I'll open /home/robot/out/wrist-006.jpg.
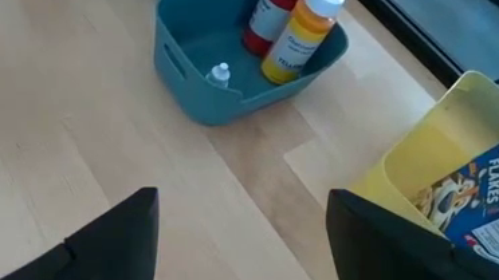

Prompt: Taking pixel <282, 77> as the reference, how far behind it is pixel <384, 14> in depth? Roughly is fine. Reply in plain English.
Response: I'd say 5 inches.

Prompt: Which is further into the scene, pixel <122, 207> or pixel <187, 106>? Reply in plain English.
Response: It's pixel <187, 106>.

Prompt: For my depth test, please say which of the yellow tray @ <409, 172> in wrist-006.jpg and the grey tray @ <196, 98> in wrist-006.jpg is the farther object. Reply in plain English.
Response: I'd go with the yellow tray.

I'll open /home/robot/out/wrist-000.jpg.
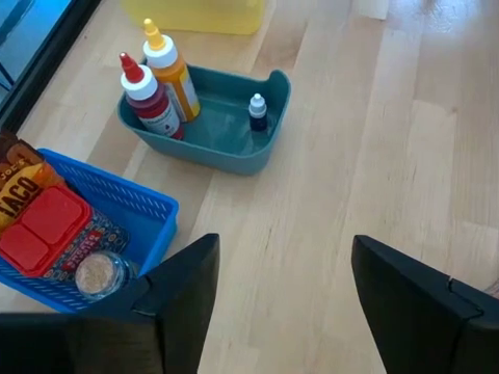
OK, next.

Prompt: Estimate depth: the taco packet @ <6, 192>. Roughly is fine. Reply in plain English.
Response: 10 inches from the camera.

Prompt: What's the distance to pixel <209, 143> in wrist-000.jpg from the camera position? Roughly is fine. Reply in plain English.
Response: It's roughly 14 inches from the lens.

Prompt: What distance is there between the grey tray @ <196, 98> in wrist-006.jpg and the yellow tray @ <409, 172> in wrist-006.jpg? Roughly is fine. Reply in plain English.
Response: Straight line: 8 inches.

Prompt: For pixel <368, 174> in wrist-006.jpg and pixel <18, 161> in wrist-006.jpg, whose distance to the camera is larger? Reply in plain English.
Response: I'd go with pixel <368, 174> in wrist-006.jpg.

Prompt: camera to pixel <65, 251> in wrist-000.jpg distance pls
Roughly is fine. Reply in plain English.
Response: Its depth is about 10 inches.

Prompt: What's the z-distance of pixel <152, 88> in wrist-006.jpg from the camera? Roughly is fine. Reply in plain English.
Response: About 14 inches from the camera.

